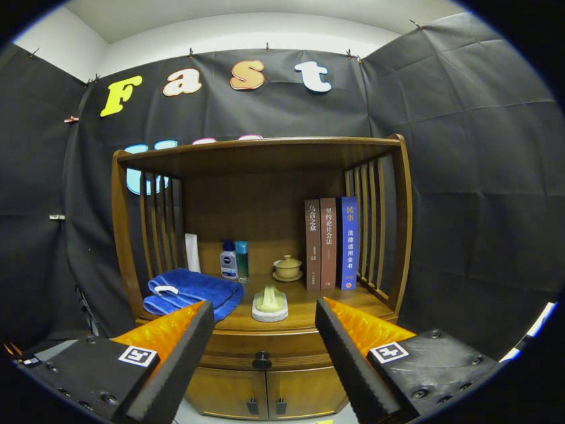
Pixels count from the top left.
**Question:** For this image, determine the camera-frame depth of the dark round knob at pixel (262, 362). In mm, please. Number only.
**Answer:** 309

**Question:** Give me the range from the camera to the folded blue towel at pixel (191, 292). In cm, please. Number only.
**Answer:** 39.9

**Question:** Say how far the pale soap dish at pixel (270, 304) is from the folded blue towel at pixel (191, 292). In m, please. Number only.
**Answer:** 0.164

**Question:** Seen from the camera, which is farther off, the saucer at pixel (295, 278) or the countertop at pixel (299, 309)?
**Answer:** saucer

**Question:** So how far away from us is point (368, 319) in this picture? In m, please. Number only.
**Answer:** 0.104

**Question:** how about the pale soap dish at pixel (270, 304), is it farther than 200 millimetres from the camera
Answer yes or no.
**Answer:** yes

